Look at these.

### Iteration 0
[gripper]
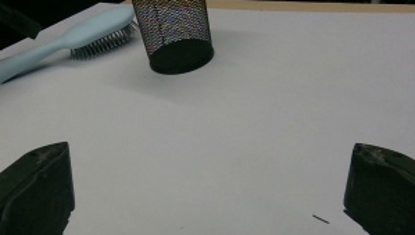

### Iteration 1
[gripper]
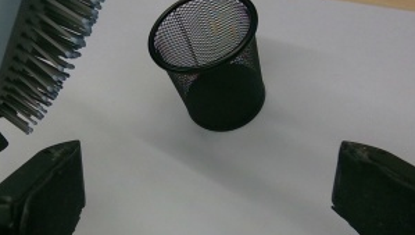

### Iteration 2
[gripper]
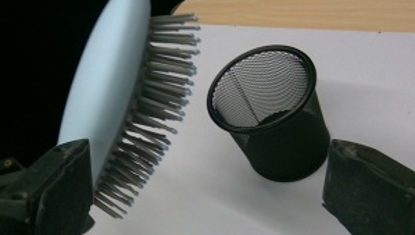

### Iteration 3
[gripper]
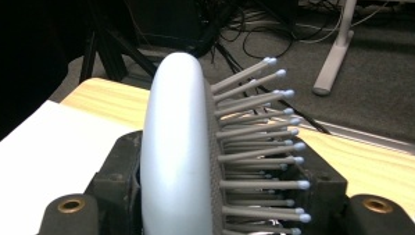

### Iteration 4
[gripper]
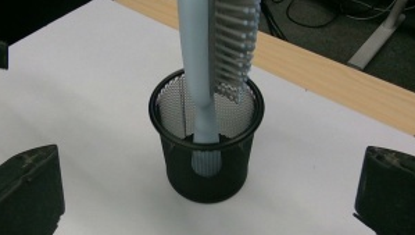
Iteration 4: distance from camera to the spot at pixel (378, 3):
1717 millimetres
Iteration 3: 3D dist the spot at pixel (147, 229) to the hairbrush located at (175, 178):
15 millimetres
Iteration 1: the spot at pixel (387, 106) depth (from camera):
276 millimetres
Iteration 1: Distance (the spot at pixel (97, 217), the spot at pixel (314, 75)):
257 millimetres
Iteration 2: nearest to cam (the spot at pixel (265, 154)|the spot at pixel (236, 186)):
the spot at pixel (265, 154)
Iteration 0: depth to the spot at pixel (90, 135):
288 millimetres
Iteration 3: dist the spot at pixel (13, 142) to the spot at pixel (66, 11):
1082 millimetres
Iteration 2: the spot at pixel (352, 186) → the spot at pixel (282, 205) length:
210 millimetres
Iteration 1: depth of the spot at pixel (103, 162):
321 millimetres
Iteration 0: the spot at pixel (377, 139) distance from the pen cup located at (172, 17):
220 millimetres
